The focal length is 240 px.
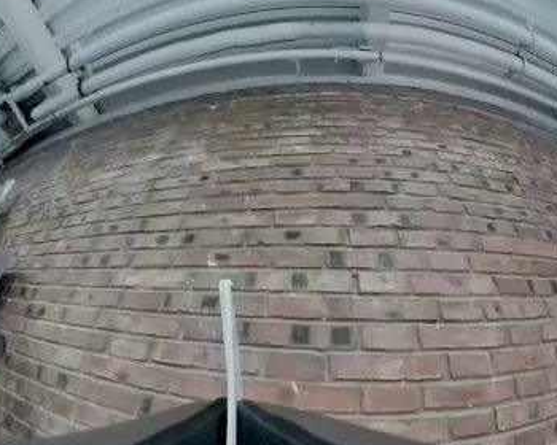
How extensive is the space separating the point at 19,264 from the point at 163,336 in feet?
2.499

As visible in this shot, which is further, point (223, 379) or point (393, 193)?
point (393, 193)

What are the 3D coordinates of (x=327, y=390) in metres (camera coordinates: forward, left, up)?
(0.364, -0.098, -0.293)

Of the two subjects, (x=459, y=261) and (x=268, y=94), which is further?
(x=268, y=94)

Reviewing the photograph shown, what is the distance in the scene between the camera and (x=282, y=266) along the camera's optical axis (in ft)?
1.749

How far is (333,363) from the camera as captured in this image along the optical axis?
395 mm

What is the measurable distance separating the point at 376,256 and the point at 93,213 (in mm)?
896

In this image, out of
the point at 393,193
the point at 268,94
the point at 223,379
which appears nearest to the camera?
the point at 223,379

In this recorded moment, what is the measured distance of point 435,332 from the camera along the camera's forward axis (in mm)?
422

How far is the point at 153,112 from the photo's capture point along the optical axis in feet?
3.933

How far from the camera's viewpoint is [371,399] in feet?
1.147

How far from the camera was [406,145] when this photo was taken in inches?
32.30

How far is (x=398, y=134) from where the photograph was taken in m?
0.866

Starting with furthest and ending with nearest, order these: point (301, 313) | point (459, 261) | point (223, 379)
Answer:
point (459, 261)
point (301, 313)
point (223, 379)

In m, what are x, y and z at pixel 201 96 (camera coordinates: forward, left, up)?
(1.235, 0.389, 0.700)

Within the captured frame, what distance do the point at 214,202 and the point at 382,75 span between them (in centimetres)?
116.7

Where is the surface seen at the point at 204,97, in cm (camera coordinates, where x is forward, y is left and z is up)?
(121.5, 36.6, 67.6)

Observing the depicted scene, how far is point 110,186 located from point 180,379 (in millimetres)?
769

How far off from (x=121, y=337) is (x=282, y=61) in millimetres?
1474

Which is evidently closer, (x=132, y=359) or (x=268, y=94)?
(x=132, y=359)

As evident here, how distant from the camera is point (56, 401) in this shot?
1.027 feet

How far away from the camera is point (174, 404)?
1.117 feet

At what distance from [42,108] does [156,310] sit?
1637mm
